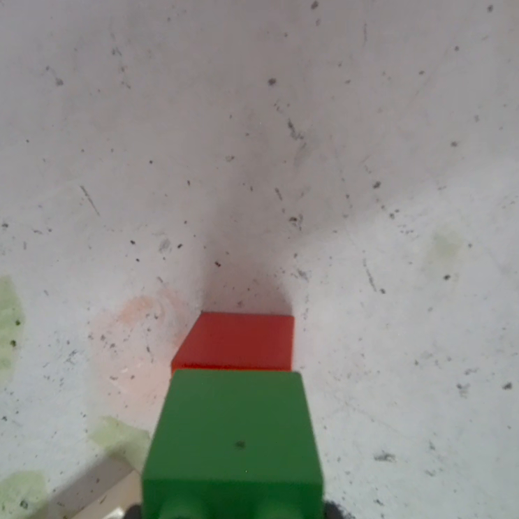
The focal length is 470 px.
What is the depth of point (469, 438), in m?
0.162
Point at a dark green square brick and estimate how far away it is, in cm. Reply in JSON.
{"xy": [234, 490], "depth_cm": 8.0}
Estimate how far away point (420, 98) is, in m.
0.141
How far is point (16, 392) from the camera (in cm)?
17.1
